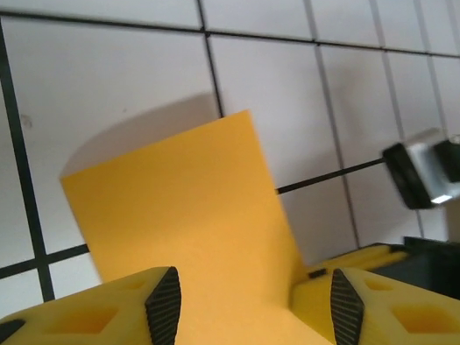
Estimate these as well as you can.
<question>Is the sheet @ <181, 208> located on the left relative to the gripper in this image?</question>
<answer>Yes</answer>
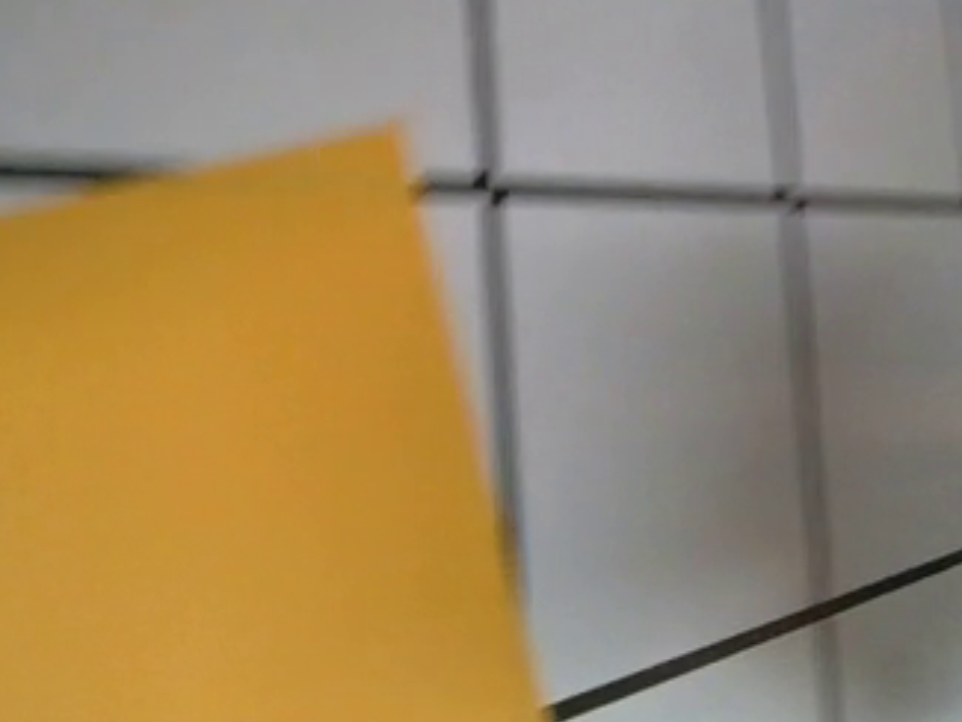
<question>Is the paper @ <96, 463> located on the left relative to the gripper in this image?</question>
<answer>Yes</answer>
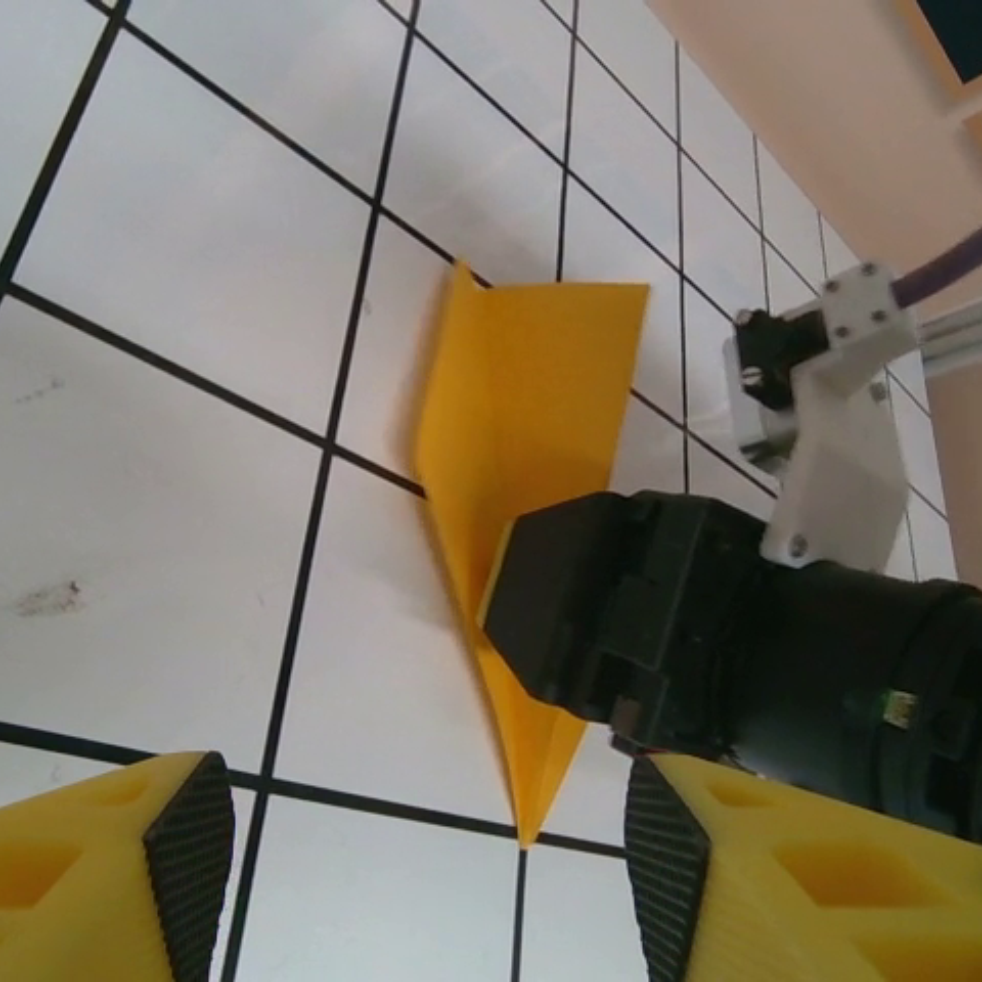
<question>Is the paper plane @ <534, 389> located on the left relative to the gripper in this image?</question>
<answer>No</answer>
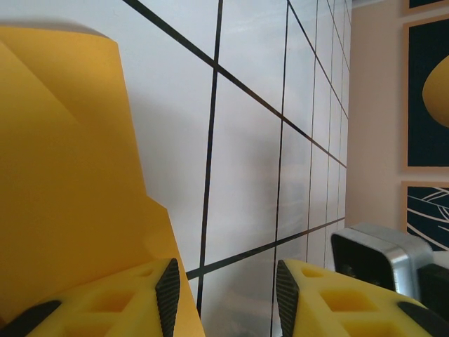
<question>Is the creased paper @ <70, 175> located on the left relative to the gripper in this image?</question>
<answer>Yes</answer>
